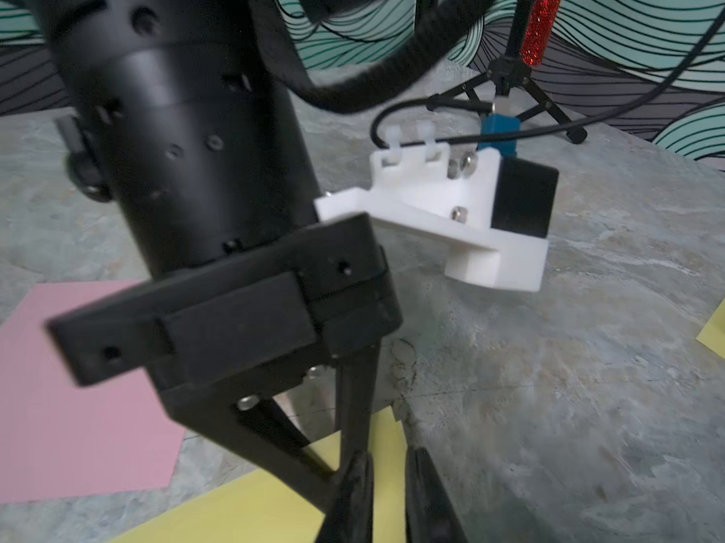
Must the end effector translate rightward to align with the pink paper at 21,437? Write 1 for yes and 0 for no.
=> 0
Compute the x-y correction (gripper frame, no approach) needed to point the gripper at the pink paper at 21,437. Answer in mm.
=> 168 millimeters left, then 39 millimeters down
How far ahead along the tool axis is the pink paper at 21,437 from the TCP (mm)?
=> ~44 millimeters
